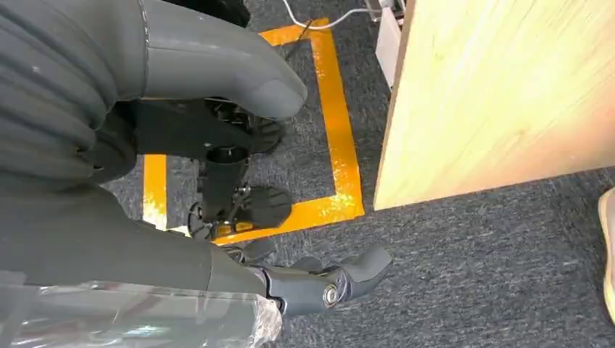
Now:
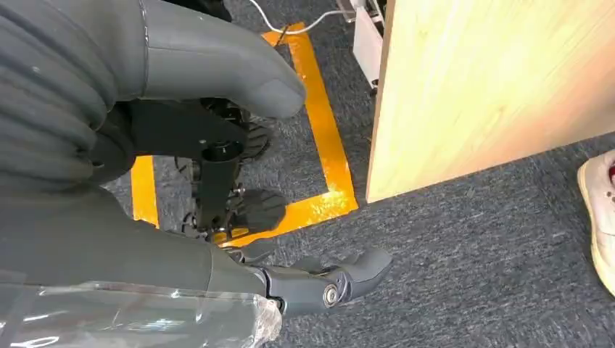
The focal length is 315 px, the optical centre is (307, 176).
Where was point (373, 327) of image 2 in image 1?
[366, 335]
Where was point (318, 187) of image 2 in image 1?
[326, 189]
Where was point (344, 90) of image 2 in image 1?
[362, 91]
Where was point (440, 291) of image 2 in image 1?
[439, 307]
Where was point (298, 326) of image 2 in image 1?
[292, 326]
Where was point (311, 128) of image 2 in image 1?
[325, 128]
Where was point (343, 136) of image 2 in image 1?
[356, 139]
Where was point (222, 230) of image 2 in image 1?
[226, 223]
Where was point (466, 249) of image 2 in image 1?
[471, 267]
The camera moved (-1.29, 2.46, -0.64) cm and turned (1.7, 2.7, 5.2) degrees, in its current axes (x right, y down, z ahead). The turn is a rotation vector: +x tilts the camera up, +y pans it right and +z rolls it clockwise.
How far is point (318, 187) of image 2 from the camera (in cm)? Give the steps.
In image 1: (326, 189)
Lens distortion: small
Without the rotation = (326, 189) rotated by (-1.7, -2.7, -5.2) degrees = (313, 197)
Parallax in y = 197 - 187 = 10 px
Pixels from centre = 197 - 176 = 21 px
Depth = (focal length * move down - pixels from centre * move ahead) / parallax = (315 * 2.46 - 21 * (-0.64)) / 10 = (774.9 - (-13.44)) / 10 = 788.34 / 10 = 78.8 cm
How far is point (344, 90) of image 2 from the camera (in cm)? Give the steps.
In image 1: (362, 91)
Lens distortion: small
Without the rotation = (362, 91) rotated by (-1.7, -2.7, -5.2) degrees = (339, 98)
Parallax in y = 98 - 90 = 8 px, too small to triangulate
Estimated depth: about 88.0 cm
